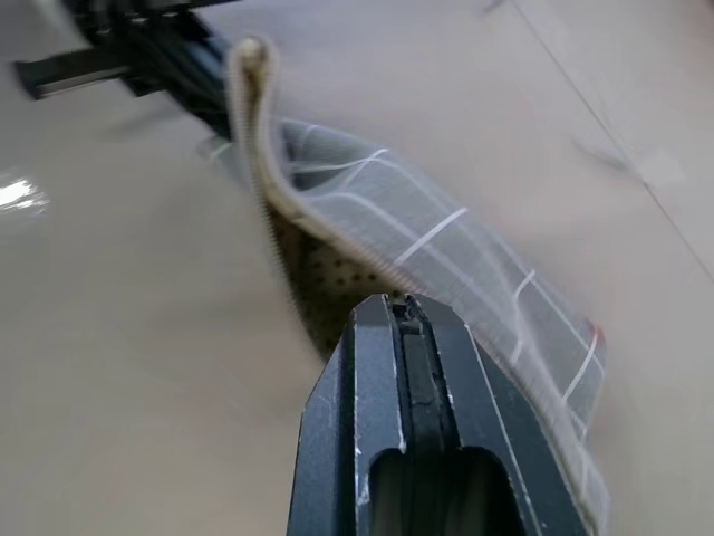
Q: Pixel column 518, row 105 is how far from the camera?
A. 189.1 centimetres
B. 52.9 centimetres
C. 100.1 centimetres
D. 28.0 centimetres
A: D.
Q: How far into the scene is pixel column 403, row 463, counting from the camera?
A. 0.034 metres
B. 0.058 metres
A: B.
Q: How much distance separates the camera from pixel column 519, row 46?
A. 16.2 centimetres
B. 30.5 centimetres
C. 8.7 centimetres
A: B.
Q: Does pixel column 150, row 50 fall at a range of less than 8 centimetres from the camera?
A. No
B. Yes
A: A.
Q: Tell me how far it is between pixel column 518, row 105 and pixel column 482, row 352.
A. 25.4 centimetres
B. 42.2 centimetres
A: A.
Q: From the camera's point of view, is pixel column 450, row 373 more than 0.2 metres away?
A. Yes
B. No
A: B.
